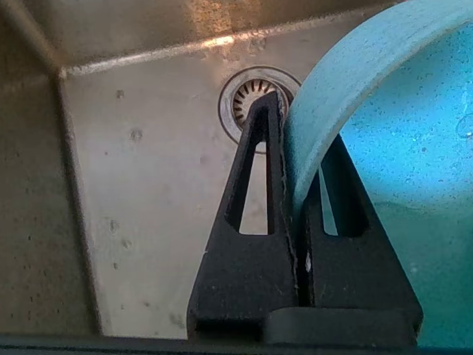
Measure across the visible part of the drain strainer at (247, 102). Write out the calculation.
Real span: about 10.2 cm
Endpoints: (219, 117), (295, 78)
Span in pixels = sqrt((295 - 219)^2 + (117 - 78)^2) = 85 px
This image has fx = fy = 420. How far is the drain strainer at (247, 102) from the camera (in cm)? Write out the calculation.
Distance from the camera = focal length * real span / span in pixels = 420 * 10.2 / 85 = 50.4 cm
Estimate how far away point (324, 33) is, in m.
0.52
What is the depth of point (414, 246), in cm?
15.6
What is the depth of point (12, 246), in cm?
27.4
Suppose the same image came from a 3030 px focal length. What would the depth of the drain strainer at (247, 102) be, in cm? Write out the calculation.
Distance from the camera = focal length * real span / span in pixels = 3030 * 10.2 / 85 = 363.6 cm
